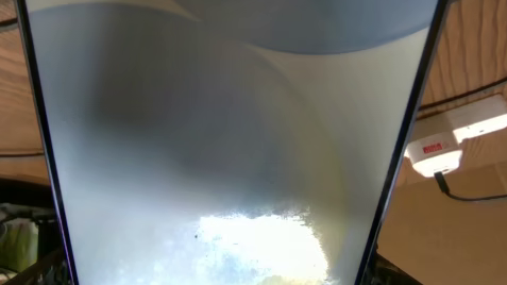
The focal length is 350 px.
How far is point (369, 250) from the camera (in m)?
0.080
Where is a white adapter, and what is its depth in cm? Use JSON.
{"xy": [482, 117], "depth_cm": 36.2}
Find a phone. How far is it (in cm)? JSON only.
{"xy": [229, 65], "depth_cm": 6.4}
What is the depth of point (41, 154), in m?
0.326
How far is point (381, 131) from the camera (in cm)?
6.8
